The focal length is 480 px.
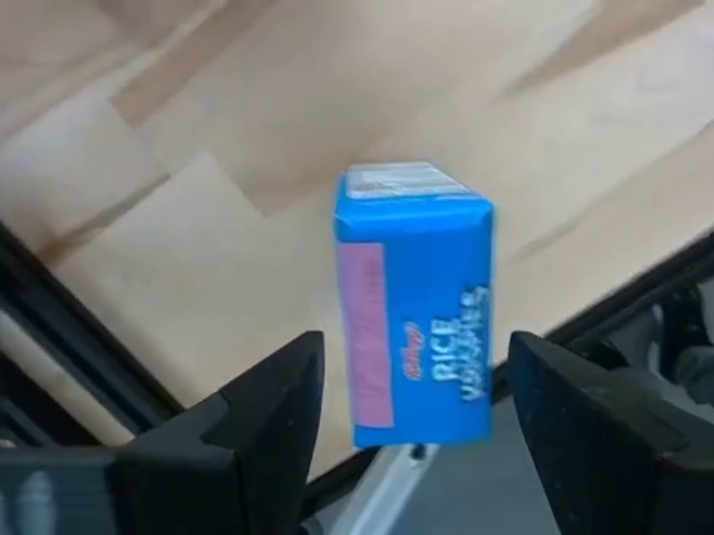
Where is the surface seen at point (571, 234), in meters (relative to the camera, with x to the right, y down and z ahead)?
(0.115, -0.018, 0.251)

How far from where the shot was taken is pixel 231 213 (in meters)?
0.246

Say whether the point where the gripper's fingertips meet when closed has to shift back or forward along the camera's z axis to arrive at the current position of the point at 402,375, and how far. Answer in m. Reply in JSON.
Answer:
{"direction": "forward", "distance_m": 0.021}

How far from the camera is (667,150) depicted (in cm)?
23.9

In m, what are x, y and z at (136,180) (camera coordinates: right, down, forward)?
(-0.108, -0.043, 0.240)

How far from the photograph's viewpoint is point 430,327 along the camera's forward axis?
126mm

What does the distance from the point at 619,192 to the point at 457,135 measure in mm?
92

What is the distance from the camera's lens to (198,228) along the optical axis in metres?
0.248

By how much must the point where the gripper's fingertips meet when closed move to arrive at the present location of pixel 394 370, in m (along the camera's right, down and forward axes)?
(-0.005, 0.008, 0.021)

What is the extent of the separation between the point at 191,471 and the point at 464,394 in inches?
3.86

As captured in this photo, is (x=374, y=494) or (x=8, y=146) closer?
(x=8, y=146)

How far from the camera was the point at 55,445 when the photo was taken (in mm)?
261

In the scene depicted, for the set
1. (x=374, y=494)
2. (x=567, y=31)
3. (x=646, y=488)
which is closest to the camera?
(x=646, y=488)

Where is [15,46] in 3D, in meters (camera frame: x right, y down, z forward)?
(-0.153, -0.099, 0.222)

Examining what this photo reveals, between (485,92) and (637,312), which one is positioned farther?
(637,312)

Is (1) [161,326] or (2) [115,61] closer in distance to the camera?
(2) [115,61]

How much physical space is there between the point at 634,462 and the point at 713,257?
254 millimetres

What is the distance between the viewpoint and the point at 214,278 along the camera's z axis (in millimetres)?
256

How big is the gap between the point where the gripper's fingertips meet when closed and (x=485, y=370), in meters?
0.032

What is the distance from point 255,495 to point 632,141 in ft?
0.821

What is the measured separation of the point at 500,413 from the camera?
0.290 metres

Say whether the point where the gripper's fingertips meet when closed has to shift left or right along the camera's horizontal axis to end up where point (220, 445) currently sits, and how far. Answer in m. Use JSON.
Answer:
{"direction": "left", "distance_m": 0.032}

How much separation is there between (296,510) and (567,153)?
218 mm

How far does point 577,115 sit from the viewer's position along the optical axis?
0.233 meters

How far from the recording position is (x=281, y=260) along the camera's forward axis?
0.253 metres

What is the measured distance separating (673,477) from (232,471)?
51 millimetres

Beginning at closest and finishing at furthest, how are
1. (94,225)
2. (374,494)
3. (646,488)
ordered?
(646,488) → (94,225) → (374,494)
